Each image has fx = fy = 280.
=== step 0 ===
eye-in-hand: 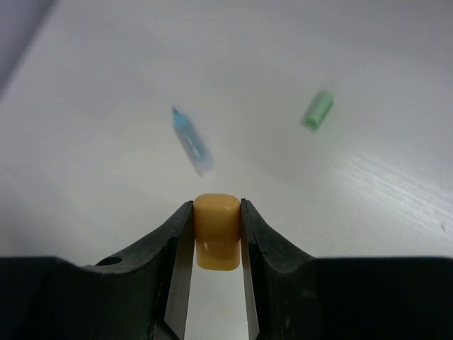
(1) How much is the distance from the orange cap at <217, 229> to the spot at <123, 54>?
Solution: 16.7 inches.
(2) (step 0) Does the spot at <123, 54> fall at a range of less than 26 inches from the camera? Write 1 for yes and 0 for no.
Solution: 1
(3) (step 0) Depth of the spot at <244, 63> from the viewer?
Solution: 15.7 inches.
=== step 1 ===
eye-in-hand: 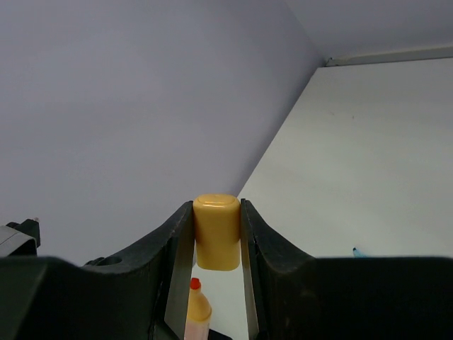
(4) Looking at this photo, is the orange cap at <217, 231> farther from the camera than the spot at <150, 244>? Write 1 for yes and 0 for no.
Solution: 1
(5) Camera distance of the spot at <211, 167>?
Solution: 25.9 inches.
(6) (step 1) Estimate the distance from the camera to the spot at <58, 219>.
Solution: 20.6 inches.
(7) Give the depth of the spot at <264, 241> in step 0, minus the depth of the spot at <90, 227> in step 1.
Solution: -18.3 inches.
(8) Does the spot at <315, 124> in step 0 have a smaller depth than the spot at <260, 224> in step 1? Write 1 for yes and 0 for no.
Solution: 0
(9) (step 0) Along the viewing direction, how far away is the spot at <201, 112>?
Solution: 15.8 inches.
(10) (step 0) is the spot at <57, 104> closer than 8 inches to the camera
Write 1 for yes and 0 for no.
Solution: 0
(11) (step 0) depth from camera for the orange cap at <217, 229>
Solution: 5.3 inches.
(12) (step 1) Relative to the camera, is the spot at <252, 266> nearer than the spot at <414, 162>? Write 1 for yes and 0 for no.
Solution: 1
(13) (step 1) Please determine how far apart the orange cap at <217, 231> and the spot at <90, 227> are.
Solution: 20.1 inches.
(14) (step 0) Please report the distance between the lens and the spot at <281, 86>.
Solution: 14.9 inches.
